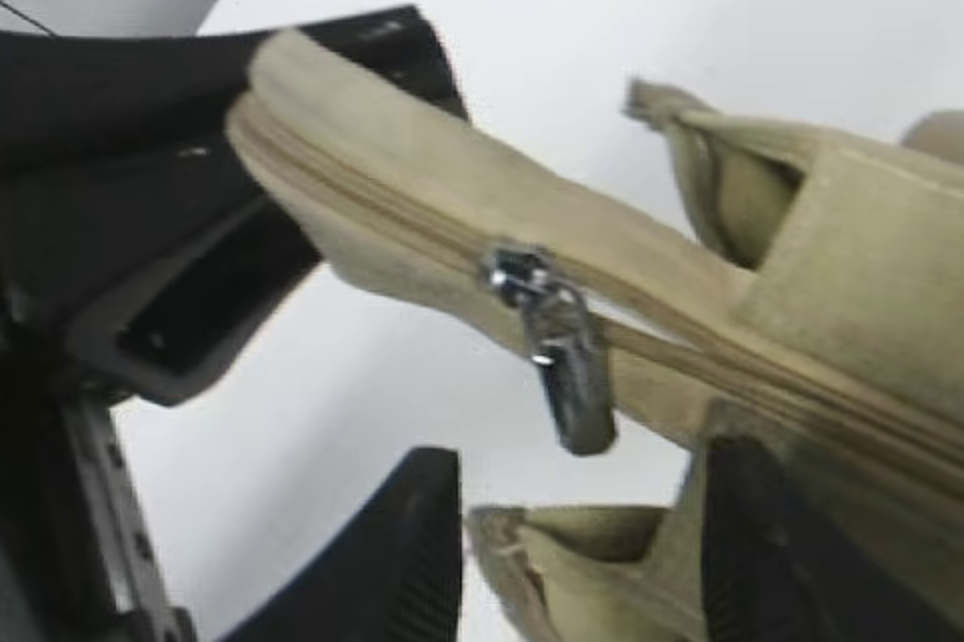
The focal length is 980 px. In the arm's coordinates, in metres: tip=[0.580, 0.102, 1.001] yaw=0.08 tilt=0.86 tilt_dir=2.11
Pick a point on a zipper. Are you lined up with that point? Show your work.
Zipper: at (749, 385)
Where the gripper would land if it went straight down: (667, 541)
Gap right in the picture ≈ 0.016 m
Gap up in the picture ≈ 0.021 m
Picture right, in the arm's axes = (cos(yaw), sin(yaw)) = (cos(0.08), sin(0.08)) = (0.997, 0.080)
Picture up, in the arm's axes = (-sin(yaw), cos(yaw)) = (-0.080, 0.997)
Move = gap right × picture right + gap up × picture up = 0.016 × (0.997, 0.080) + 0.021 × (-0.080, 0.997) = (0.014, 0.022) m
New position = tip + move = (0.580, 0.102) + (0.014, 0.022) = (0.594, 0.124) m
Distance to move = √(0.014² + 0.022²) = 0.026 m
Lined up (within 0.02 m)? 0.026 ≥ 0.02, so no
